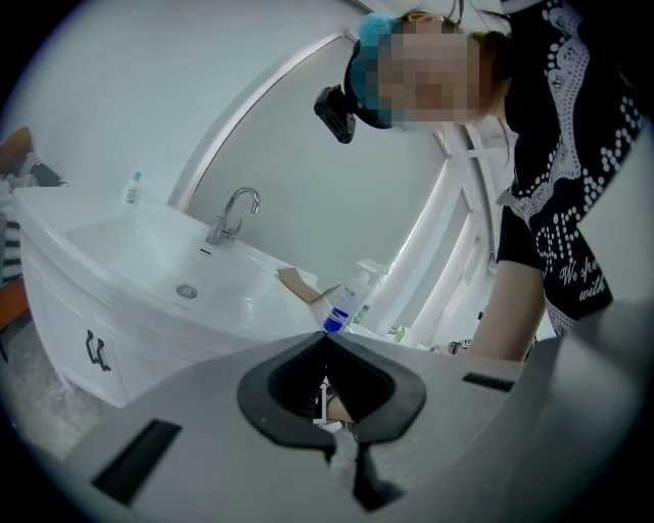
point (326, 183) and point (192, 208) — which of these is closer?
point (192, 208)

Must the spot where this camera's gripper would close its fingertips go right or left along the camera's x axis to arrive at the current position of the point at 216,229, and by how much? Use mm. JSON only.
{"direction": "left", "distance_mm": 425}

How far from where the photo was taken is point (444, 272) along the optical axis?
5.530 ft

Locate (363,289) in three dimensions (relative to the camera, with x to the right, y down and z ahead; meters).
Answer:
(0.101, 0.089, 0.395)

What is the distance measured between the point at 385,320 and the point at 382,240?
2.231ft

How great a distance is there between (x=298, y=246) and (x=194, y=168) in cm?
67.2

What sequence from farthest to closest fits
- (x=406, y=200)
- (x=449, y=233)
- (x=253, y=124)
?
(x=449, y=233) → (x=406, y=200) → (x=253, y=124)

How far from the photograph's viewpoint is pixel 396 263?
4.190 feet

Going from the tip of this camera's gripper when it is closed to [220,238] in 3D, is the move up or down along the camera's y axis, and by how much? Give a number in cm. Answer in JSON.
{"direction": "up", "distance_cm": 12.4}

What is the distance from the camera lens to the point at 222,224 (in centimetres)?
51.4

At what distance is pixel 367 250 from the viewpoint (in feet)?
3.639

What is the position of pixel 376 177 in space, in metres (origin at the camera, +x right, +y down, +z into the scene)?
(0.351, -0.543, 0.952)

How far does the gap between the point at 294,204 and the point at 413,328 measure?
202.3 centimetres

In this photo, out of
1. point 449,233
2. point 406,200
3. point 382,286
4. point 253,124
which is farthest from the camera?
point 449,233

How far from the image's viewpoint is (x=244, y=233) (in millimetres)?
754

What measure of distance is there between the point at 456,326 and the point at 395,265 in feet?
6.324

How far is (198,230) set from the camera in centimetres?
51.1

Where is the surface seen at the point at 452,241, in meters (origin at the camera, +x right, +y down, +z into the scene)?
(1.570, -0.182, 1.574)

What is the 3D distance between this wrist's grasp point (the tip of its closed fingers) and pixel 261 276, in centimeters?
52.8

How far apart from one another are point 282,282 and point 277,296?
0.123 m

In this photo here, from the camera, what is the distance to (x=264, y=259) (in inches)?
26.06

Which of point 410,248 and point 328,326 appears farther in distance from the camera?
point 410,248

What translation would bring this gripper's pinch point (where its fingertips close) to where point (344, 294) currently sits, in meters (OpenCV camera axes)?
(0.045, 0.052, 0.299)

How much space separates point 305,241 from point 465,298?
2.694 m

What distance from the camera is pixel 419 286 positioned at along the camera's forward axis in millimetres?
1521

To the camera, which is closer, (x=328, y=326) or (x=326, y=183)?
(x=328, y=326)

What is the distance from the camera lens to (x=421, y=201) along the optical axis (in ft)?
3.915
